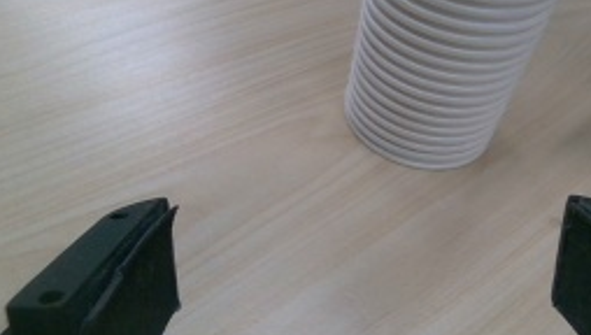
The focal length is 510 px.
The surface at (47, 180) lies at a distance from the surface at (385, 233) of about 13.7 cm.
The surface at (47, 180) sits 20.6 cm from the camera.
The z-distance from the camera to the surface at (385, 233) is 20.1 cm.
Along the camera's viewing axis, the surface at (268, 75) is 26.6 cm out.
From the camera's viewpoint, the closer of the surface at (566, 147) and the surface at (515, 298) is the surface at (515, 298).
